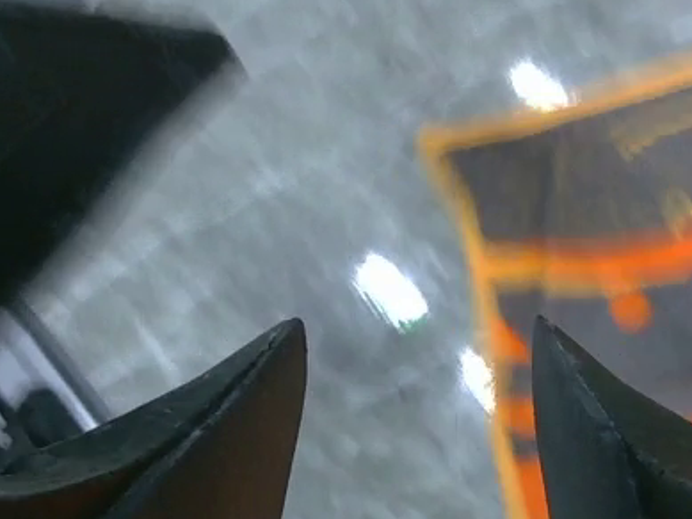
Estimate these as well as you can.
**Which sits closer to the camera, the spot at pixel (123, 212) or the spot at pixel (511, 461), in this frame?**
The spot at pixel (511, 461)

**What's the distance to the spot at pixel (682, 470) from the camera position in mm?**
Roughly 68mm

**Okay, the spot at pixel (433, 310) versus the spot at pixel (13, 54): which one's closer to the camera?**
The spot at pixel (13, 54)

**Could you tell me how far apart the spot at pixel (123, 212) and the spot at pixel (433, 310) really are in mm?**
Roughly 215mm

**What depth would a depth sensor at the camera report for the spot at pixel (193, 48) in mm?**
Roughly 158mm

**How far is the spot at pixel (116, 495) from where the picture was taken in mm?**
Roughly 68mm

